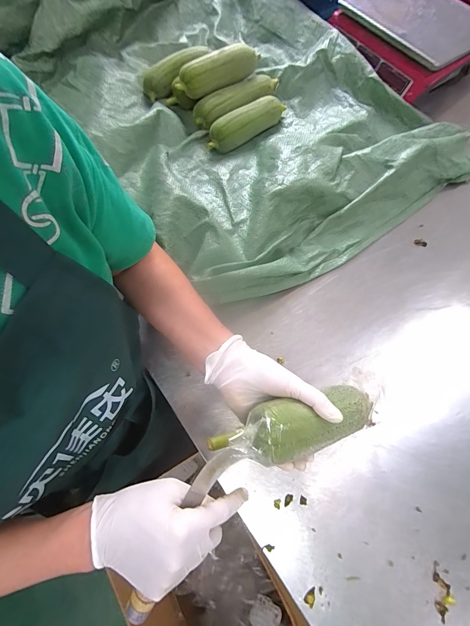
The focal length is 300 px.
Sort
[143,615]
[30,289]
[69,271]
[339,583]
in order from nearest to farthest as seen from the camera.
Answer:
[30,289] → [69,271] → [143,615] → [339,583]

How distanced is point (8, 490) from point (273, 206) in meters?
0.526

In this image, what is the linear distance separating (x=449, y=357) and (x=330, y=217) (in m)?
0.321

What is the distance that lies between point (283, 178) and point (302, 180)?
0.033 metres

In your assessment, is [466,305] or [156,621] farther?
[156,621]

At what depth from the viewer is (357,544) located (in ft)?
1.384

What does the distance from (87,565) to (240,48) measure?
2.894 feet

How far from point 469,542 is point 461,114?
0.901 metres

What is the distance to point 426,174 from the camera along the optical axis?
2.037 ft

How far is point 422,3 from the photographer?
2.328 feet

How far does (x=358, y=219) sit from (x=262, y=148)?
0.253 metres

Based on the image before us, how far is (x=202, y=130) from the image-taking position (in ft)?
2.170

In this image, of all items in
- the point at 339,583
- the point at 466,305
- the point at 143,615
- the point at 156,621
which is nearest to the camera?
the point at 143,615

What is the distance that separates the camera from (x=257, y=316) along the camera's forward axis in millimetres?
537

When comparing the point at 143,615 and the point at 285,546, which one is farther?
the point at 285,546

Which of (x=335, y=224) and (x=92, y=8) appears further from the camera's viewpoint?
(x=92, y=8)

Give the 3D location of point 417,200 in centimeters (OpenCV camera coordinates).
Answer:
(37.1, -22.9, 63.2)

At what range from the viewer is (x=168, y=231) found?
497mm

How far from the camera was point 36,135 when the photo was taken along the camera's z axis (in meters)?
0.190

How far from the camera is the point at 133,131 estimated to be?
617 millimetres

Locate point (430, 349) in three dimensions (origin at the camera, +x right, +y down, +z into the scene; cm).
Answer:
(32.9, 6.2, 52.7)

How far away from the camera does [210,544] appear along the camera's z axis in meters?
0.261

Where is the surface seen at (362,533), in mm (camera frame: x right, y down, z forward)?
(174, 302, 427)
